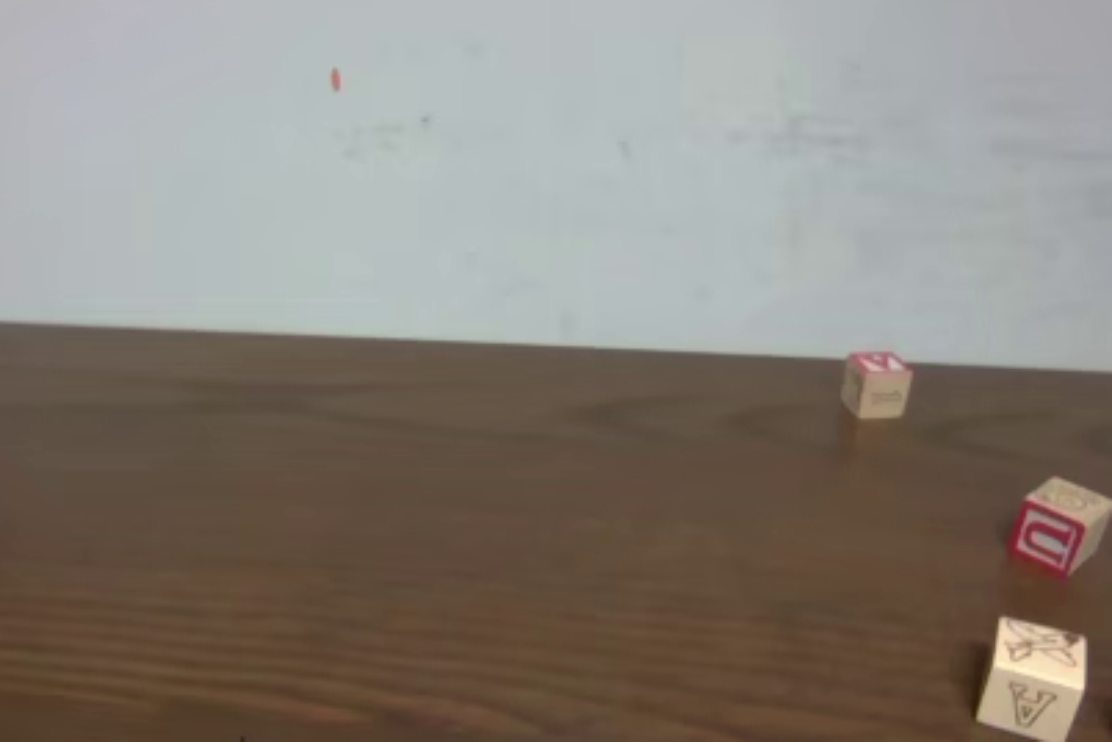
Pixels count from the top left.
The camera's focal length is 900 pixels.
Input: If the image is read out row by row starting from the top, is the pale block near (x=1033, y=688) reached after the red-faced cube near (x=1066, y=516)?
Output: yes
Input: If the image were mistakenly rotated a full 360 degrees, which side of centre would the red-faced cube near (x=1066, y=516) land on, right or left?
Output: right
